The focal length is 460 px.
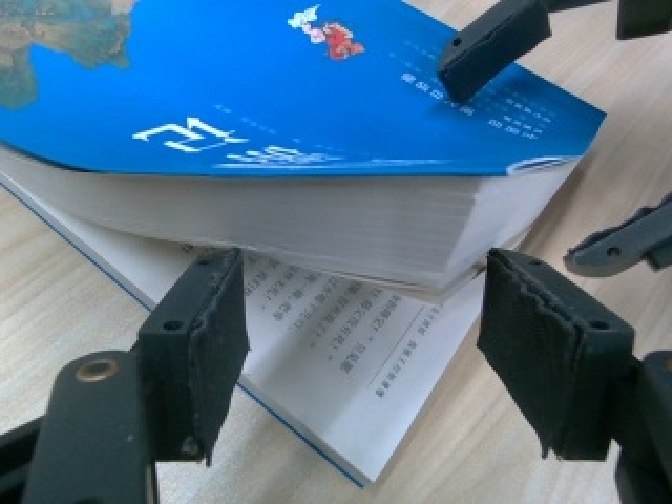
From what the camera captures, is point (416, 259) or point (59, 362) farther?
point (59, 362)

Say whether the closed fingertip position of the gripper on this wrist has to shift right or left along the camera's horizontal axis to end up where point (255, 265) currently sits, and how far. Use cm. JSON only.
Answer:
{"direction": "left", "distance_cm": 3.4}

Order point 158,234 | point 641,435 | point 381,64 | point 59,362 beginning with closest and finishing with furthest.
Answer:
point 641,435 → point 158,234 → point 59,362 → point 381,64

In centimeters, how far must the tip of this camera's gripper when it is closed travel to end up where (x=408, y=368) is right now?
4.7

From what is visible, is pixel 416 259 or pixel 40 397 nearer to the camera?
pixel 416 259

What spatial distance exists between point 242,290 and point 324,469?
0.255 feet

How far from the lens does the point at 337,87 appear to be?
0.173m

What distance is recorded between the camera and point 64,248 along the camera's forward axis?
0.167m

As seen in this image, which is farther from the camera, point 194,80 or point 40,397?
point 194,80

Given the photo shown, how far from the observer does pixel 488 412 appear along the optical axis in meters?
0.158

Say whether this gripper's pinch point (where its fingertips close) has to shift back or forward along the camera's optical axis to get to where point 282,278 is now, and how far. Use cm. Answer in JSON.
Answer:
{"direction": "forward", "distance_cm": 4.2}

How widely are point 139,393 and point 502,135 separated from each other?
0.155 metres

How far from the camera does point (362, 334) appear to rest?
150 mm

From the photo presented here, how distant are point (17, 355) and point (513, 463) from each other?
167mm

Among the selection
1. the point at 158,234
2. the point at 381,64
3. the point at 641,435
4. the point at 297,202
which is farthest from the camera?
the point at 381,64

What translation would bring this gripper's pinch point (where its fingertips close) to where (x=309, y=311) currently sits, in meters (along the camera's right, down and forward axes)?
(-0.015, 0.012, 0.038)

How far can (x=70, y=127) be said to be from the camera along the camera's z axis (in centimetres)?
13.1

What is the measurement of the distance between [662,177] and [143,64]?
0.768ft

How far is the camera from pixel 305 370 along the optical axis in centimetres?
14.2

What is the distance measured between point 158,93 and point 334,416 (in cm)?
12.3

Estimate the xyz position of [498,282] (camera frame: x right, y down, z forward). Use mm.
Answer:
(32, 6, 92)

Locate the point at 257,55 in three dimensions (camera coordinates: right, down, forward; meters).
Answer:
(-0.031, -0.077, 0.178)

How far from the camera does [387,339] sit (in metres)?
0.150

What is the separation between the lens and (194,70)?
16.9 centimetres

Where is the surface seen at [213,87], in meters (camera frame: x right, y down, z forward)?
(-0.045, -0.060, 0.164)

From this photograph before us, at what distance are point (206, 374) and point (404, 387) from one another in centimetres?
8.4

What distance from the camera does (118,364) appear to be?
0.065 metres
